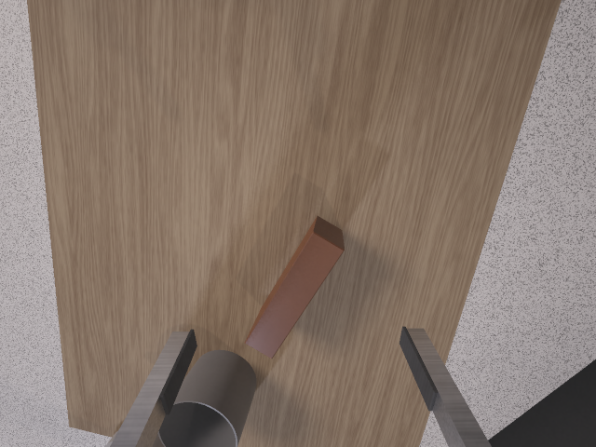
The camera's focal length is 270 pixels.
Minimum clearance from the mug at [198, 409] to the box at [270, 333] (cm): 6.6
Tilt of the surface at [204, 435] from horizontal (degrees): 90
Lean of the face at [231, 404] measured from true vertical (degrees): 0
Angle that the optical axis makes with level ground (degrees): 75
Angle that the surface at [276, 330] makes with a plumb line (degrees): 90
